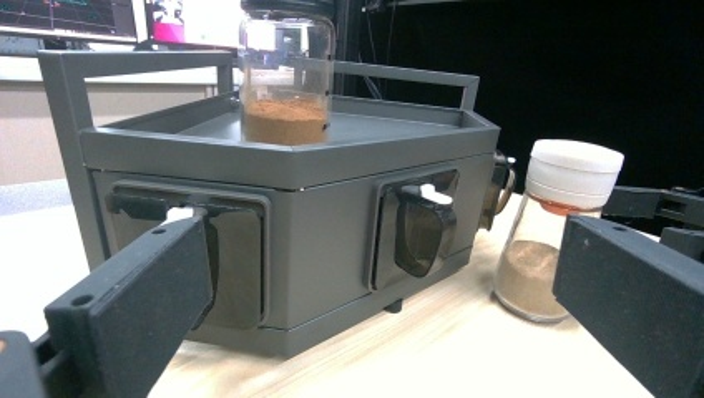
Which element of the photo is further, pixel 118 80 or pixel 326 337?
pixel 118 80

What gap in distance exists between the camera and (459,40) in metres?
1.168

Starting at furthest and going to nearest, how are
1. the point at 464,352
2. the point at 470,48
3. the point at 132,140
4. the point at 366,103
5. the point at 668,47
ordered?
the point at 470,48 > the point at 668,47 > the point at 366,103 > the point at 464,352 > the point at 132,140

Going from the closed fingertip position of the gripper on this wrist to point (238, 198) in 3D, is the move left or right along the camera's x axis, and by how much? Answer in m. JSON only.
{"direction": "left", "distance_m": 0.057}

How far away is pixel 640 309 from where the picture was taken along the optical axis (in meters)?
0.071

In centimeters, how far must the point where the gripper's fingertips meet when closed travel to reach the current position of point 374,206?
7.6

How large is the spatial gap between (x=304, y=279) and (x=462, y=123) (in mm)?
240

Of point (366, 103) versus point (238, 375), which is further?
point (366, 103)

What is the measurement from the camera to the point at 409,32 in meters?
1.327

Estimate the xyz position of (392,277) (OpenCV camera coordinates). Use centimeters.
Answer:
(2.5, 4.9, 22.5)

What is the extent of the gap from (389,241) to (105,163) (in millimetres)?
143

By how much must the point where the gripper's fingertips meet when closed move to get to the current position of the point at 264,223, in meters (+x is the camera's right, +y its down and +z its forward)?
(-0.047, 0.003, 0.042)

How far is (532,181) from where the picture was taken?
22.8 centimetres

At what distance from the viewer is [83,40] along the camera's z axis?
1.606 metres

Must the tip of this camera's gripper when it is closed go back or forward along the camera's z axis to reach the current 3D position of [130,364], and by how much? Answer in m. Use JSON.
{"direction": "back", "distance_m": 0.052}

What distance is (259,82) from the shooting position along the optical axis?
17.9cm

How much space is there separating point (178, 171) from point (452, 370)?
0.172 m

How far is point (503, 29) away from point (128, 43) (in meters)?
1.675

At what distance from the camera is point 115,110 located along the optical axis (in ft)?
4.718

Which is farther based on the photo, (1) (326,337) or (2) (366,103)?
(2) (366,103)

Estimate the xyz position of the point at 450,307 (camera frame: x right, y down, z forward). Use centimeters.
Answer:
(6.9, 7.6, 25.2)

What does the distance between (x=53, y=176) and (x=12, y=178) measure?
0.114 meters

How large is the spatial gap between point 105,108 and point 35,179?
0.363 m

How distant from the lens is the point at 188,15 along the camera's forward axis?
183.7 cm

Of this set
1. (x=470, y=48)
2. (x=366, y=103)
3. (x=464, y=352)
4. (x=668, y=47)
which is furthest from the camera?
(x=470, y=48)

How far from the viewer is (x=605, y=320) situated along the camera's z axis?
0.080 m

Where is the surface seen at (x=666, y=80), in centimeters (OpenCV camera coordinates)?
(67.9, -25.8, 77.3)
